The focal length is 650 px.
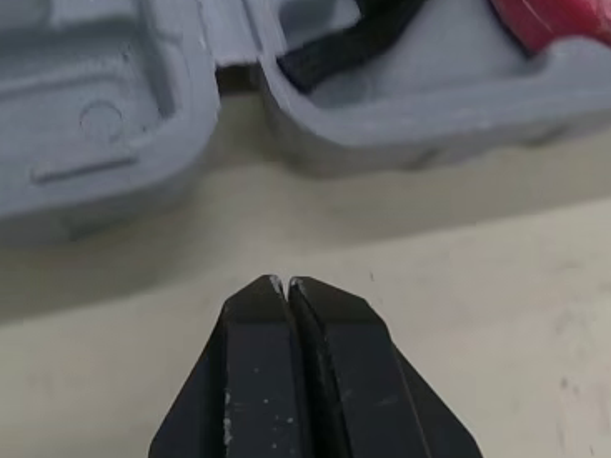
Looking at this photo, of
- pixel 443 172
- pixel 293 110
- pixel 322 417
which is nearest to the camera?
pixel 322 417

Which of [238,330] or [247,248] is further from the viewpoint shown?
[247,248]

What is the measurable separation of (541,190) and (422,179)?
0.90 inches

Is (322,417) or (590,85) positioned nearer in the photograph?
(322,417)

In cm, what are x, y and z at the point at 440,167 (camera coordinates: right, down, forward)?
(2.4, -1.1, 12.3)

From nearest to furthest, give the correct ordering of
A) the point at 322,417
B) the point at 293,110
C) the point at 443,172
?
the point at 322,417, the point at 293,110, the point at 443,172

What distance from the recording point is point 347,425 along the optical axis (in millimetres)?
63

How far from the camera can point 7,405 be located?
100 millimetres

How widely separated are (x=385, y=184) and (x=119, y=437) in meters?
0.064

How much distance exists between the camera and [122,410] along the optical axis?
103mm

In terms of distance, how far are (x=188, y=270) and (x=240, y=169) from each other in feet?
0.069

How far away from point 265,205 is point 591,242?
60 millimetres

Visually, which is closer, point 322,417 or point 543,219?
point 322,417

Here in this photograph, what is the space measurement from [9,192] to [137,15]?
4.0 cm

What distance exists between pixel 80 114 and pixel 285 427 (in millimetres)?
69

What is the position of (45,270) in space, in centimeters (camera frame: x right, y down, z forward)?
(-4.4, 0.7, 10.7)

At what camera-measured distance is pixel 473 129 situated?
0.107m

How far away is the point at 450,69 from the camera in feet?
0.411

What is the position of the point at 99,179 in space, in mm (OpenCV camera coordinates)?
(-30, -7, 92)

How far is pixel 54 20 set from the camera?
0.110 m

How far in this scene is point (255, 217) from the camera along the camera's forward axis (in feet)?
0.380

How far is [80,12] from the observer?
11.1 centimetres

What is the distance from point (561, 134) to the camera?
0.124 metres
